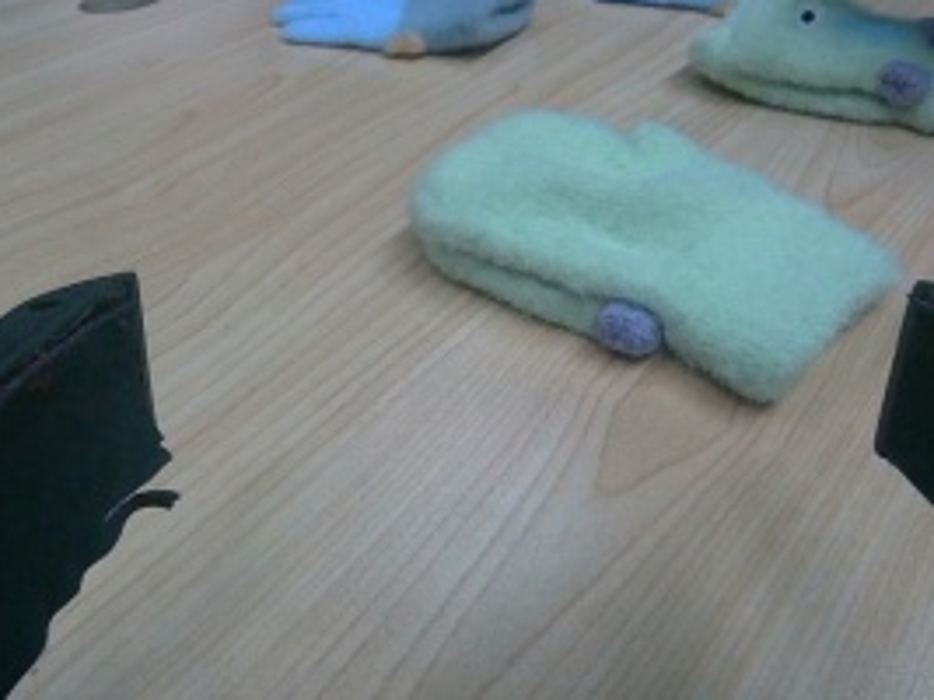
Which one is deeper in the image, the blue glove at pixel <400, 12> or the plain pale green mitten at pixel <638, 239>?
the blue glove

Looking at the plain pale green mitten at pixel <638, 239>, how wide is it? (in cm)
~10.6 centimetres

